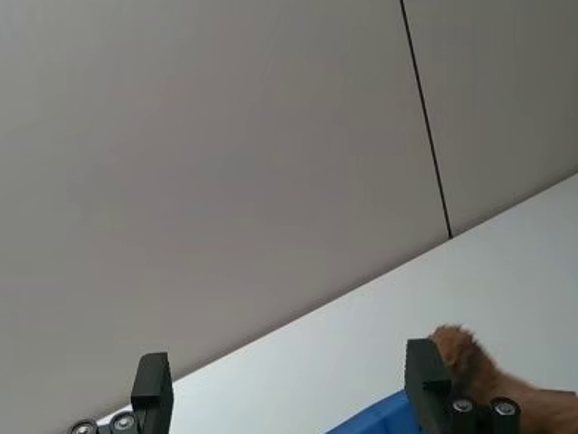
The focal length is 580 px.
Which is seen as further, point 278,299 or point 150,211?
point 278,299

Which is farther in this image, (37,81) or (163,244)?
(163,244)

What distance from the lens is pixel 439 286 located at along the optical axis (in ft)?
2.011

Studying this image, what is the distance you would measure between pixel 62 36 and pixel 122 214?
163 mm

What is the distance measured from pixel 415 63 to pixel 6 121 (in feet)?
1.348

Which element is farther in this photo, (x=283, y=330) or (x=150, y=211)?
(x=283, y=330)

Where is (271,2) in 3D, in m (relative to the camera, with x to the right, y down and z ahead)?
(-0.017, -0.203, 0.534)

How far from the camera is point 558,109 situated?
72.1 centimetres

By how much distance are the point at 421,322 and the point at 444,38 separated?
303 mm

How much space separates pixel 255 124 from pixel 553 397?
0.370m

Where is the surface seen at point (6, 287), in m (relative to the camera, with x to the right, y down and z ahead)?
(-0.242, 0.061, 0.489)

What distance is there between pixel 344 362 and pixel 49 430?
0.278 meters

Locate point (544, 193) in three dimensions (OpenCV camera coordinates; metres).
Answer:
(0.315, -0.030, 0.731)

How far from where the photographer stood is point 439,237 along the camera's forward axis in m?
0.693

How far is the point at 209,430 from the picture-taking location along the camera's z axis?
501 mm

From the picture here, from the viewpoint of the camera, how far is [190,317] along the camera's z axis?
573 millimetres

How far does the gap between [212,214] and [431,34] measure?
0.305 meters

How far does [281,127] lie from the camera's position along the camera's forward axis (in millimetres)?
569

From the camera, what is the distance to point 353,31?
1.898 ft

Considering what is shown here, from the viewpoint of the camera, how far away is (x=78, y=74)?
0.475m

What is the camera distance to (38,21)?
17.79 inches

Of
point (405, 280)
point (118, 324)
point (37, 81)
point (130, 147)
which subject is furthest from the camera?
point (405, 280)

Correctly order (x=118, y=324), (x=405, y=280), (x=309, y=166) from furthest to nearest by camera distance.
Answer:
1. (x=405, y=280)
2. (x=309, y=166)
3. (x=118, y=324)
